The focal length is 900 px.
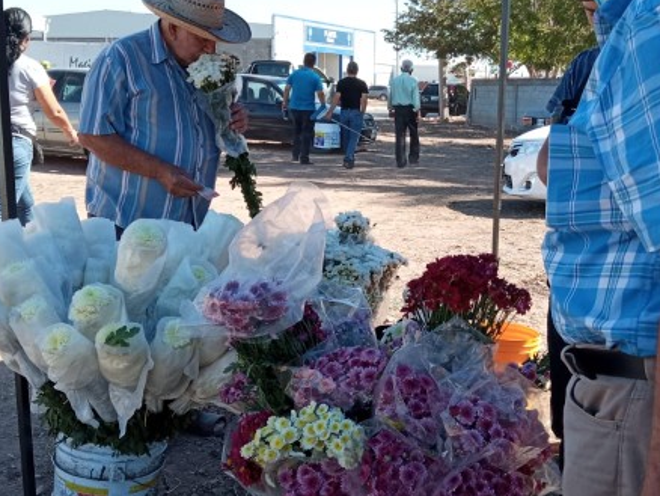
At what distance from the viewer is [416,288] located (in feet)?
8.18

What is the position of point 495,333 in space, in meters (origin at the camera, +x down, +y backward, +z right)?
(0.24, -2.53, 0.47)

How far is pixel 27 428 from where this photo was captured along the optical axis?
338cm

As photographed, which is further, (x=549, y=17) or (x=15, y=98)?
(x=549, y=17)

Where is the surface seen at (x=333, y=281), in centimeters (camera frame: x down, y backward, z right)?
(10, -284, 1)

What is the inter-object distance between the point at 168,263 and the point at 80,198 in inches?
354

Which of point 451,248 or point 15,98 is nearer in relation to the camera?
point 15,98

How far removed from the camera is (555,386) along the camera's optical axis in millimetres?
2981

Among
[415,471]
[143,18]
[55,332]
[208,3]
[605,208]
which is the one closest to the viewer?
[605,208]

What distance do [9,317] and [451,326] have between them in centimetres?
139

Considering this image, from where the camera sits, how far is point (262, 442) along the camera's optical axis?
6.86 feet

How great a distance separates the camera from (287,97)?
56.8 ft

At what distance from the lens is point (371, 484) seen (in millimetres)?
1971

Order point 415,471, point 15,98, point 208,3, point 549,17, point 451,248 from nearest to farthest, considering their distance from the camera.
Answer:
point 415,471, point 208,3, point 15,98, point 451,248, point 549,17

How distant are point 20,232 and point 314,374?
131 centimetres

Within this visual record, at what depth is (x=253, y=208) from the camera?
12.5 feet

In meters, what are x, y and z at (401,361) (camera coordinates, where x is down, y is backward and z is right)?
(0.27, -2.18, 0.18)

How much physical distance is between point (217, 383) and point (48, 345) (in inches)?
20.7

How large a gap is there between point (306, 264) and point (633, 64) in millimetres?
1426

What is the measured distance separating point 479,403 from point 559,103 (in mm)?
1500

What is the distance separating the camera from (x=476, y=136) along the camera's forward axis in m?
26.6

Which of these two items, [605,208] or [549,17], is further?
[549,17]

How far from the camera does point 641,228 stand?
1.16 metres
